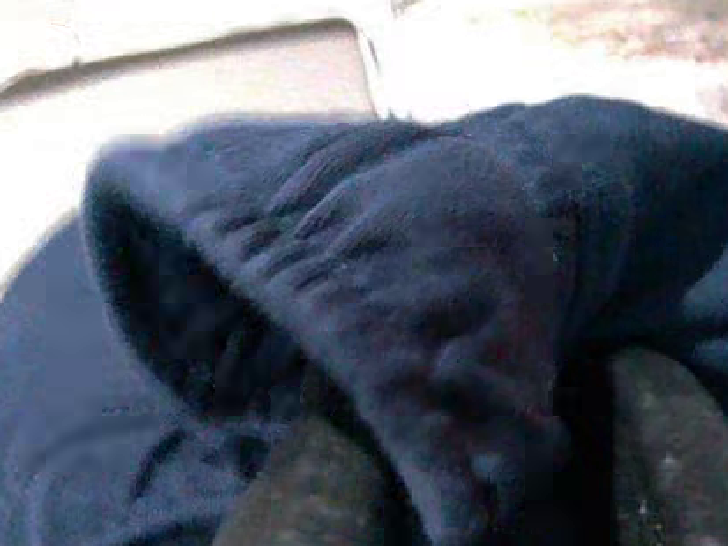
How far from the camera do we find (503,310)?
71 mm

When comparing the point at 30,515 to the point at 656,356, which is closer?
the point at 656,356

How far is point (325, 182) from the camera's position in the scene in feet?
0.259

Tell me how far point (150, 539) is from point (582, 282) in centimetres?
6.6

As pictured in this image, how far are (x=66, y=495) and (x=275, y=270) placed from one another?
5.9 cm

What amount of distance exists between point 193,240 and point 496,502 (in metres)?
0.042

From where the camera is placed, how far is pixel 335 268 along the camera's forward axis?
6.9cm

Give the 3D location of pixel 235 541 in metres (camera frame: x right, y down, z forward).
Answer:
(-0.011, 0.023, 0.060)

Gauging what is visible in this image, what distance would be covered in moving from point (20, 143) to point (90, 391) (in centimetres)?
61.5

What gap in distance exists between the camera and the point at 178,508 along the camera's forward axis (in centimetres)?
9.6

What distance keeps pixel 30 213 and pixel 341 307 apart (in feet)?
1.937

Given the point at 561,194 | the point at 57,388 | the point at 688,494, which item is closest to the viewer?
the point at 688,494

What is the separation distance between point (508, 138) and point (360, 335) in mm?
42

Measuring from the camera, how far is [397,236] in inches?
2.79

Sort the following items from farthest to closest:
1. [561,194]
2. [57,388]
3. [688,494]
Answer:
[57,388] > [561,194] > [688,494]

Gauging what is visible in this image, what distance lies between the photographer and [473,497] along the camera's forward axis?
6.2 cm

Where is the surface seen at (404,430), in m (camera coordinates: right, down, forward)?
(0.004, 0.014, 0.063)

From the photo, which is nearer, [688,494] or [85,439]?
[688,494]

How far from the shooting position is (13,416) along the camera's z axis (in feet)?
0.421

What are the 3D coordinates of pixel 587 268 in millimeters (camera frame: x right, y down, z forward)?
(28, -1, 86)

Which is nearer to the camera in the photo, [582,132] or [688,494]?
[688,494]

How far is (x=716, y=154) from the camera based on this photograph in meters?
0.101

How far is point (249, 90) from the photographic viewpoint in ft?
2.185
